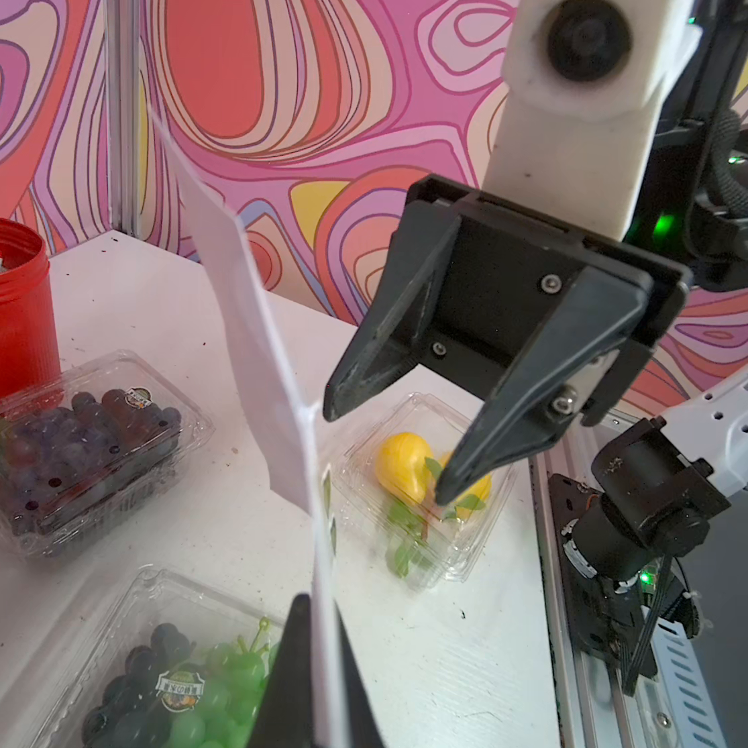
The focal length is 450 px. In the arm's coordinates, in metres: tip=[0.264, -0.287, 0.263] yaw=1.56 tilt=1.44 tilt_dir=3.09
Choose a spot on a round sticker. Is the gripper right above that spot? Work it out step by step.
Round sticker: pixel (179, 690)
Spot straight below the gripper: below the image
Error right in the image ≈ -0.029 m
Error up in the image ≈ 0.057 m
Image right, in the arm's axes = (cos(yaw), sin(yaw)) = (cos(1.56), sin(1.56)) = (0.011, 1.000)
Image up, in the arm's axes = (-sin(yaw), cos(yaw)) = (-1.000, 0.011)
Move = error right · image right + error up · image up = -0.029 · (0.011, 1.000) + 0.057 · (-1.000, 0.011) = (-0.057, -0.028) m
New position = tip + move = (0.264, -0.287) + (-0.057, -0.028) = (0.207, -0.315) m
Length of the move = √((-0.057)² + (-0.028)²) = 0.064 m
Lined up (within 0.02 m)? 0.064 ≥ 0.02, so no
